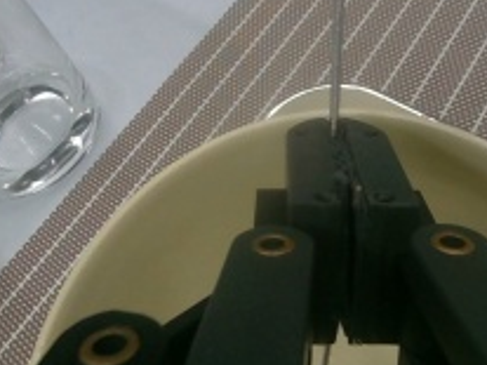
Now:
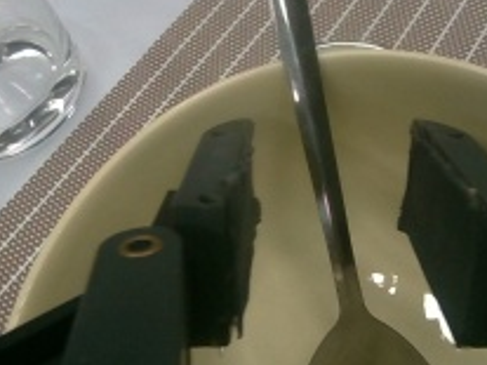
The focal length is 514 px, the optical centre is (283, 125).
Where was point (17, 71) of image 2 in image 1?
[38, 113]
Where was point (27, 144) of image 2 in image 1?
[47, 182]
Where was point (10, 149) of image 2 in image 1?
[33, 187]
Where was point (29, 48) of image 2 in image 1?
[48, 91]
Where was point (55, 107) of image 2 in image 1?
[74, 143]
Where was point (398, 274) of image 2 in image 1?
hidden
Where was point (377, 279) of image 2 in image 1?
hidden
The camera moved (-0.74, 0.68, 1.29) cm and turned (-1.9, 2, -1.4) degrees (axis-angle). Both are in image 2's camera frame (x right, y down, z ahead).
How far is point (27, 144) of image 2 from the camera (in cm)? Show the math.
Same point in image 1: (47, 182)
Lens distortion: small
With the camera's turn undone = (47, 182) rotated by (1.9, -2, 1.4) degrees = (25, 160)
Parallax in y = 160 − 144 = 16 px
Pixels from centre = 160 − 125 = 35 px
Depth = (focal length × move down − pixels from centre × move ahead) / parallax = (514 × 0.68 − 35 × 1.29) / 16 = (349.52 − 45.15) / 16 = 304.37 / 16 = 19.0 cm
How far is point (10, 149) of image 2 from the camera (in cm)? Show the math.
Same point in image 1: (33, 187)
Lens distortion: small
With the camera's turn undone = (33, 187) rotated by (1.9, -2, 1.4) degrees = (10, 164)
Parallax in y = 164 − 149 = 15 px
Pixels from centre = 164 − 125 = 39 px
Depth = (focal length × move down − pixels from centre × move ahead) / parallax = (514 × 0.68 − 39 × 1.29) / 15 = (349.52 − 50.31) / 15 = 299.21 / 15 = 19.9 cm
